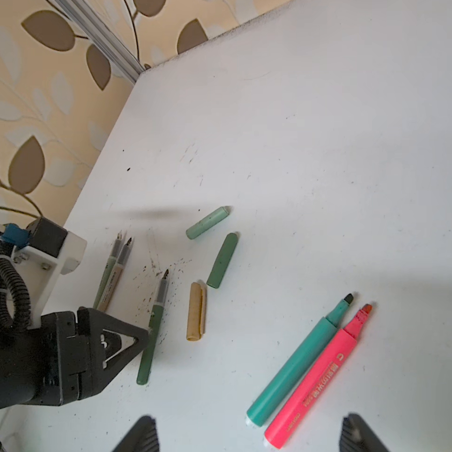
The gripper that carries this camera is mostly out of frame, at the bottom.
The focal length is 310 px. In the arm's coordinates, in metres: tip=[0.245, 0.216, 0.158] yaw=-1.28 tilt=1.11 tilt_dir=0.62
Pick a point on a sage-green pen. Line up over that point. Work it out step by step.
Sage-green pen: at (164, 283)
Spot straight below the gripper: (372, 450)
Error right in the picture ≈ -0.208 m
Error up in the picture ≈ 0.162 m
Picture right, in the arm's axes = (cos(yaw), sin(yaw)) = (cos(-1.28), sin(-1.28)) = (0.287, -0.958)
Picture up, in the arm's axes = (-sin(yaw), cos(yaw)) = (0.958, 0.287)
Move = error right · picture right + error up · picture up = -0.208 · (0.287, -0.958) + 0.162 · (0.958, 0.287) = (0.096, 0.246) m
Target = tip + move = (0.245, 0.216) + (0.096, 0.246) = (0.341, 0.462) m
Length of the move = √(0.096² + 0.246²) = 0.264 m
Lined up before the move (within 0.02 m)? 0.264 ≥ 0.02, so no
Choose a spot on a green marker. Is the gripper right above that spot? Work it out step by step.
Green marker: at (279, 389)
Spot straight below the gripper: (372, 450)
Error right in the picture ≈ -0.060 m
Error up in the picture ≈ 0.039 m
Picture right, in the arm's axes = (cos(yaw), sin(yaw)) = (cos(-1.28), sin(-1.28)) = (0.287, -0.958)
Picture up, in the arm's axes = (-sin(yaw), cos(yaw)) = (0.958, 0.287)
Move = error right · picture right + error up · picture up = -0.060 · (0.287, -0.958) + 0.039 · (0.958, 0.287) = (0.020, 0.069) m
Target = tip + move = (0.245, 0.216) + (0.020, 0.069) = (0.265, 0.285) m
Length of the move = √(0.020² + 0.069²) = 0.072 m
Lined up (within 0.02 m)? 0.072 ≥ 0.02, so no
